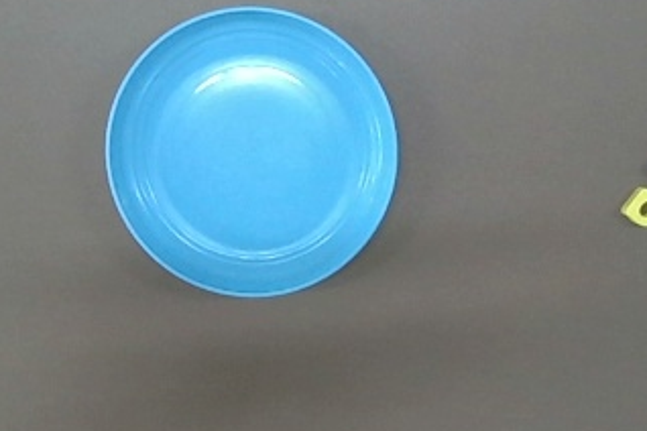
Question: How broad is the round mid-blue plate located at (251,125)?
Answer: 19.8cm

